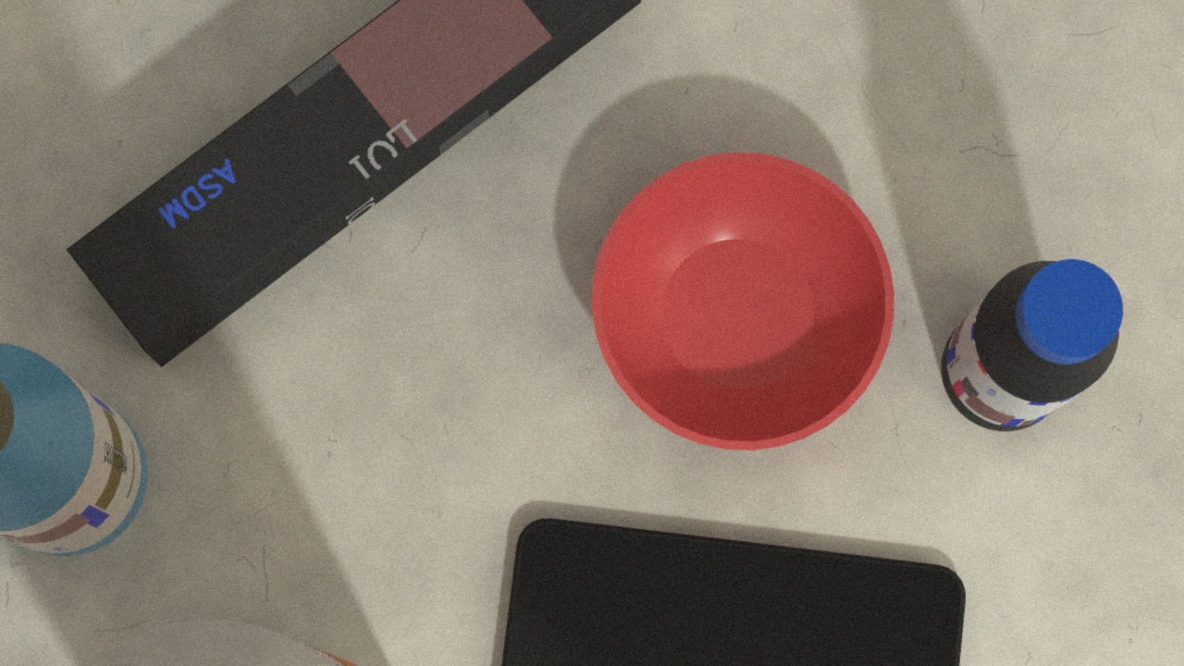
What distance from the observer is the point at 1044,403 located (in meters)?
0.809

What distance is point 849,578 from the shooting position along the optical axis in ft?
2.829

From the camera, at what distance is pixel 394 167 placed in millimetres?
863

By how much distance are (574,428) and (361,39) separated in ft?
0.497

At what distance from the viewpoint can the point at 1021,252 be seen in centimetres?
89.0

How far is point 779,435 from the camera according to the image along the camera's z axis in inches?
33.44

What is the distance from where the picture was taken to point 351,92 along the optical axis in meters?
0.858

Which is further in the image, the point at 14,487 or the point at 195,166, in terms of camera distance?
the point at 195,166

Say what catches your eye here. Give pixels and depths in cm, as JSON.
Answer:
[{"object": "bowl", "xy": [743, 301], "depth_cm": 88.2}]

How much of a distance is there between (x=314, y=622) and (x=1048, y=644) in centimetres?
25.0

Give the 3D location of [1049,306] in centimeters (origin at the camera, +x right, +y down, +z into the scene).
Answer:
(13.7, -0.8, 76.2)

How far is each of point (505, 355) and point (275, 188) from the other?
99 mm

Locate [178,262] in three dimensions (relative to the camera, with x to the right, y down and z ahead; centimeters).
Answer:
(-13.7, -2.4, 84.8)

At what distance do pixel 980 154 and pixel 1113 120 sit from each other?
1.91 inches

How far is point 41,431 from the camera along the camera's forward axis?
0.739 metres

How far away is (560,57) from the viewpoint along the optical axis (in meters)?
0.890

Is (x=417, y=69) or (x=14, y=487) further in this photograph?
(x=417, y=69)
